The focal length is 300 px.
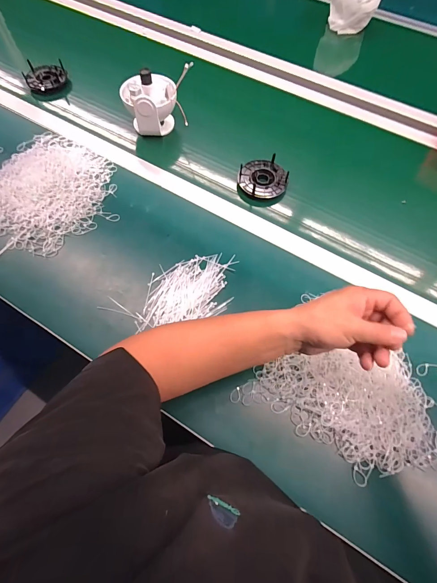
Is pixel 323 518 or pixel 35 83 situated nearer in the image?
pixel 323 518

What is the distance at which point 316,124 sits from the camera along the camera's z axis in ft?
2.407

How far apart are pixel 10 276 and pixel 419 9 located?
4.516 ft

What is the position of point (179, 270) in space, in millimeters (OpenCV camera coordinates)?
(-68, -37, 517)

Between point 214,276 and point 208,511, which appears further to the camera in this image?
point 214,276

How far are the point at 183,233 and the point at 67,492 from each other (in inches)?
17.50

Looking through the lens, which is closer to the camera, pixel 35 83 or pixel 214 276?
pixel 214 276

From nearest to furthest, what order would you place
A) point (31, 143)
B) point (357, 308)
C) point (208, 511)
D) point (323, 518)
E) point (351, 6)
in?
1. point (208, 511)
2. point (357, 308)
3. point (323, 518)
4. point (31, 143)
5. point (351, 6)

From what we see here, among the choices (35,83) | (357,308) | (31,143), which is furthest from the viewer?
(35,83)

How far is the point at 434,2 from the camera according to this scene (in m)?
0.901

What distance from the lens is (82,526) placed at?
15.1 centimetres

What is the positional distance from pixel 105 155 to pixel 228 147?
30.1 cm

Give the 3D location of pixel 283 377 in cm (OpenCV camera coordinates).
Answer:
(9.7, 12.8, 44.2)

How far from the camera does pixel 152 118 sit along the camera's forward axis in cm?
61.3

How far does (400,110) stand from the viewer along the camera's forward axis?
27.62 inches

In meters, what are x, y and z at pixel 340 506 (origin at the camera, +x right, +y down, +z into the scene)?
(0.158, 0.279, 0.384)

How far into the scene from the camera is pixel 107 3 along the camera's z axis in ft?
3.021

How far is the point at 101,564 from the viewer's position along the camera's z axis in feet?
0.473

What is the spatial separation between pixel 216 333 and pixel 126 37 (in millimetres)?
975

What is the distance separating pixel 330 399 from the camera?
0.416m

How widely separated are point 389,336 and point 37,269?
1.780ft

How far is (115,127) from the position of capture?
74.6cm

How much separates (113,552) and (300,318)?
24.9 cm
